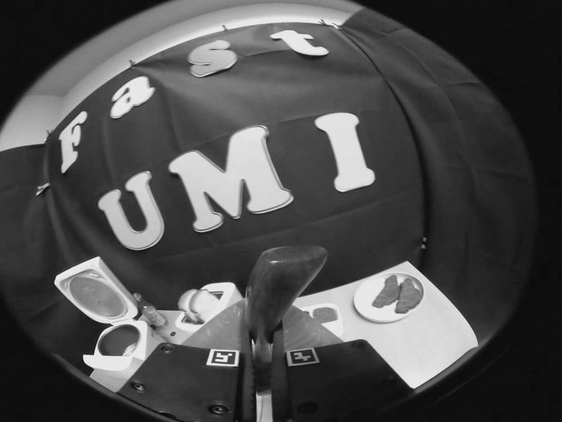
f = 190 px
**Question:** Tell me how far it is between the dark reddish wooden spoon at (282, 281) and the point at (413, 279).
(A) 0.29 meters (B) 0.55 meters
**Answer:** B

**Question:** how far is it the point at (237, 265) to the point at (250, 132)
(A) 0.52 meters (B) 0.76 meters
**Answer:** A

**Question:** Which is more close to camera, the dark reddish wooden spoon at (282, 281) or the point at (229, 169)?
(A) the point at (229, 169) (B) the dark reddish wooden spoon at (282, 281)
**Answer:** B

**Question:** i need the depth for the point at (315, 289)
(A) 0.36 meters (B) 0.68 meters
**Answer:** B

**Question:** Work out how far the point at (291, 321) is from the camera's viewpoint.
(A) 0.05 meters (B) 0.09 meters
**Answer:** B

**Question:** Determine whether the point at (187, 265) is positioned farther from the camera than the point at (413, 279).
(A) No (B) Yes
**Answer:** B

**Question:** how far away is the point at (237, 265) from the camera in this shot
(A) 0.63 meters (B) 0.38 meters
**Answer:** A

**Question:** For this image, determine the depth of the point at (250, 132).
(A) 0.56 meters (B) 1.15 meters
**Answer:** A

